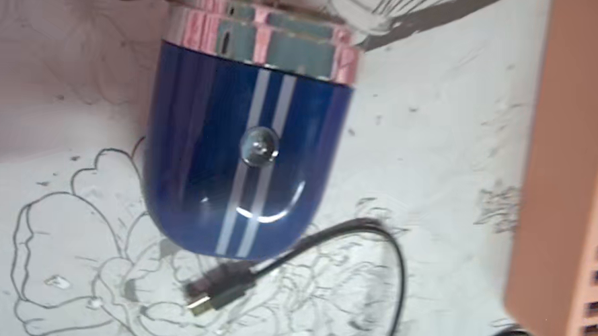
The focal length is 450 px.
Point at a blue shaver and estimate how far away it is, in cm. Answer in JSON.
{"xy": [259, 64], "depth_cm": 11.8}
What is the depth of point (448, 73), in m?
0.168
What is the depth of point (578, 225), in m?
0.166
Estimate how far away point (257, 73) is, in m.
0.118
